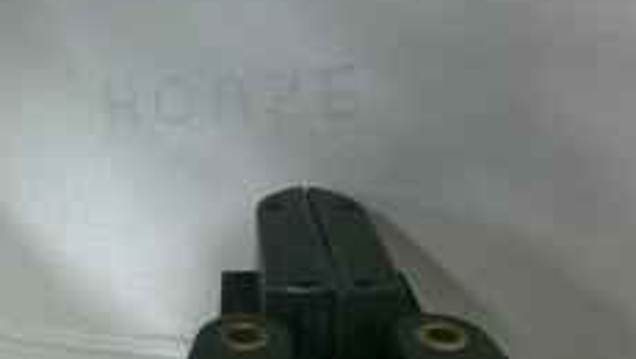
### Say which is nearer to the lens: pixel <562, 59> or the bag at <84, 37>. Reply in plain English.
pixel <562, 59>

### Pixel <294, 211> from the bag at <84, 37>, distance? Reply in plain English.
I'd say 70 millimetres.

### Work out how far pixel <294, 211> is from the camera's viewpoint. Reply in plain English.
Pixel <294, 211> sits about 112 millimetres away.

